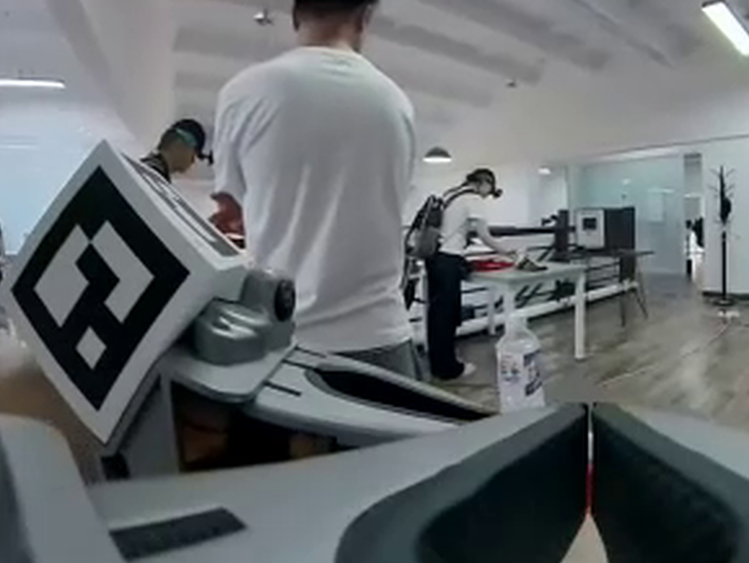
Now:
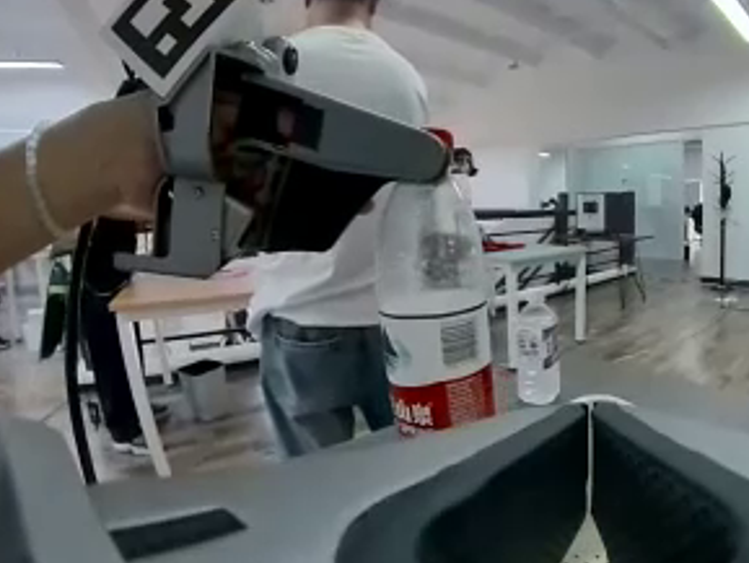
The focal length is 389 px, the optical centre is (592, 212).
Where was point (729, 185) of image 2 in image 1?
[729, 198]
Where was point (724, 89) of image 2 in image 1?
[722, 102]
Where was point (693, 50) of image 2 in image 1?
[689, 64]
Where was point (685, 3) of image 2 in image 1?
[680, 18]
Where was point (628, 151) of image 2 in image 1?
[628, 166]
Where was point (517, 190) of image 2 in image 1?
[517, 208]
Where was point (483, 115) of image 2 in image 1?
[481, 134]
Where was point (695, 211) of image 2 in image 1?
[697, 225]
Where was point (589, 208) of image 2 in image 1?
[588, 225]
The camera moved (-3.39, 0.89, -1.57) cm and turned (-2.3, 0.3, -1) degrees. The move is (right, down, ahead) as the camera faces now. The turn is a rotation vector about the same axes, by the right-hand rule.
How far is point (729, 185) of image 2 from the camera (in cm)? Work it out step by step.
In image 1: (729, 198)
Lens distortion: small
With the camera's turn undone = (729, 198) rotated by (2.3, -0.3, 1) degrees = (727, 185)
Disparity in x = 727 − 729 = -2 px, too small to triangulate
Estimated depth ≈ 489.3 cm
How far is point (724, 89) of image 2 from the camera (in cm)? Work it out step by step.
In image 1: (722, 102)
Lens distortion: small
With the camera's turn undone = (722, 102) rotated by (2.3, -0.3, 1) degrees = (723, 87)
Disparity in y = 87 − 89 = -2 px, too small to triangulate
Estimated depth ≈ 492.7 cm
